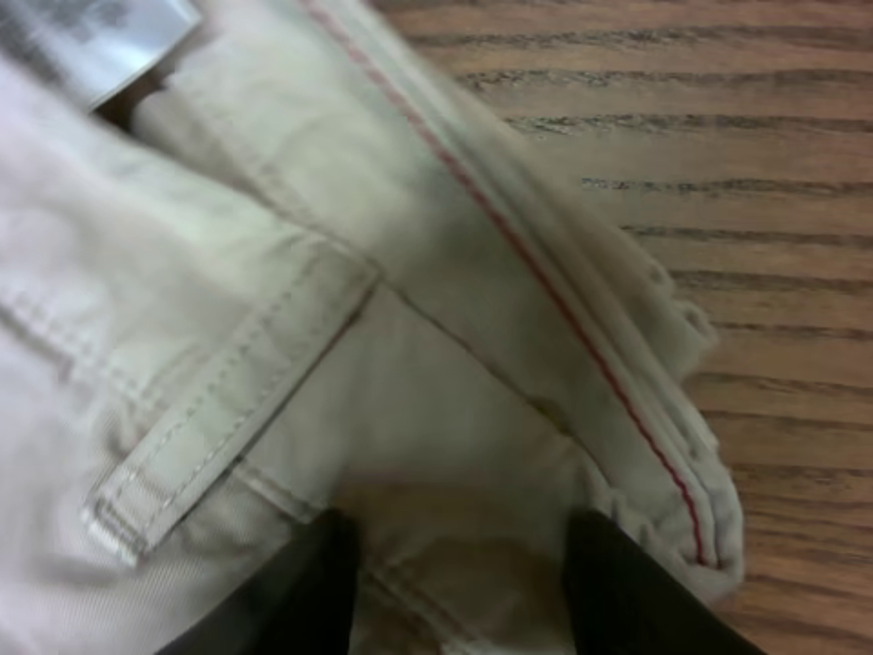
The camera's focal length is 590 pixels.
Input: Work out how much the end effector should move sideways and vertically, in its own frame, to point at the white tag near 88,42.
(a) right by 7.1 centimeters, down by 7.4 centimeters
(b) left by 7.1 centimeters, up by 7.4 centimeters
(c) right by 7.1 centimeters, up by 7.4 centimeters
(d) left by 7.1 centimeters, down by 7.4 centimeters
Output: b
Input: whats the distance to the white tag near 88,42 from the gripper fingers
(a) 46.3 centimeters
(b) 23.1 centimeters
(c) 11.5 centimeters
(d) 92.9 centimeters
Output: c
